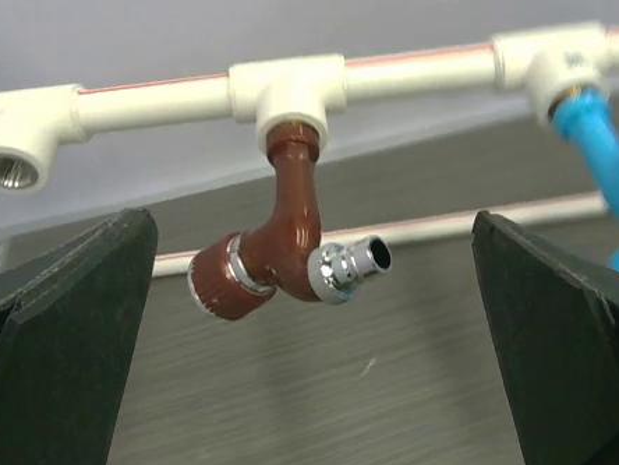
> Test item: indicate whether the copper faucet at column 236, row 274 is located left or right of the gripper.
Left, as far as I can tell.
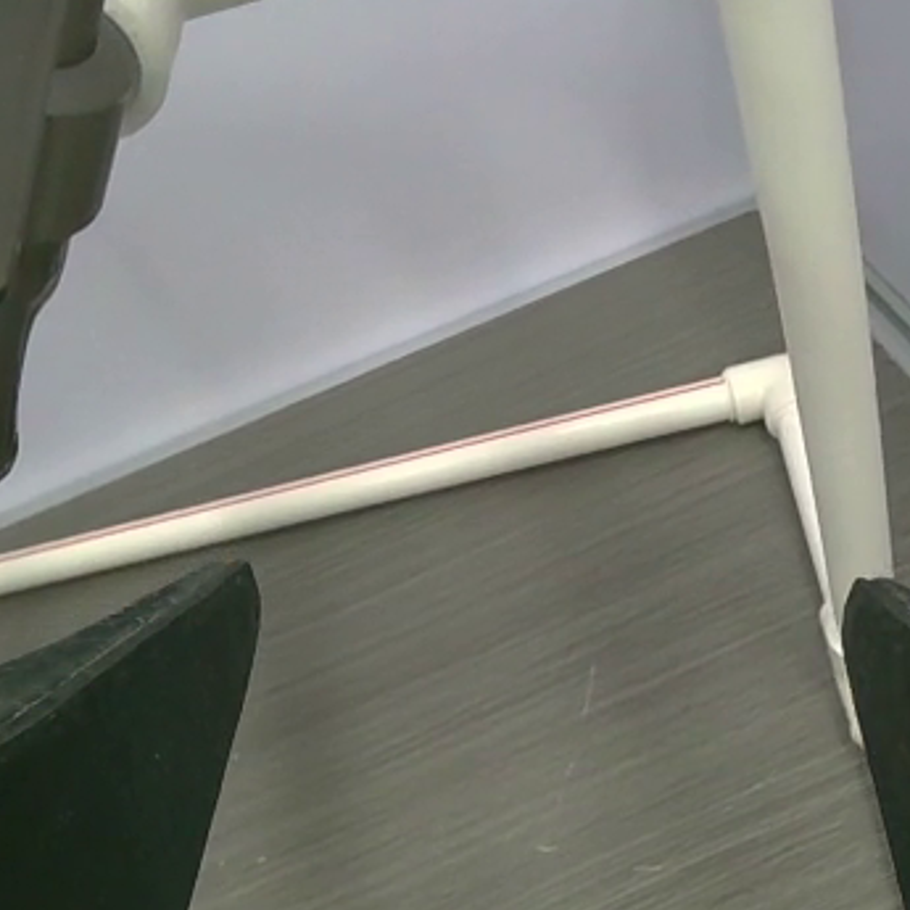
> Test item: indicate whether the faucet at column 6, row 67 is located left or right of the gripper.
Left, as far as I can tell.
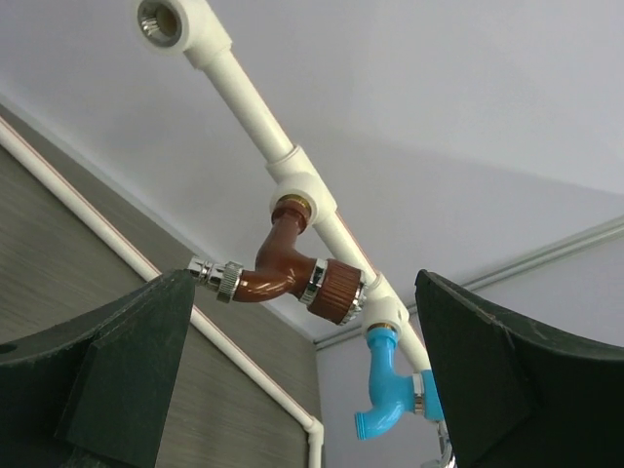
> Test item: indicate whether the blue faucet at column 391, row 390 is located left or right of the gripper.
Right, as far as I can tell.
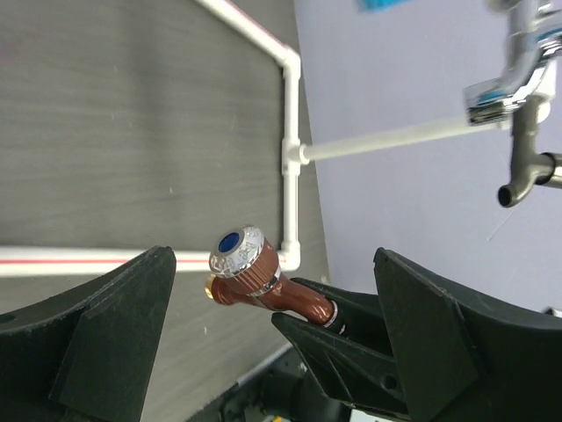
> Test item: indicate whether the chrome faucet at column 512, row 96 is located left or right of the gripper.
Right, as far as I can tell.
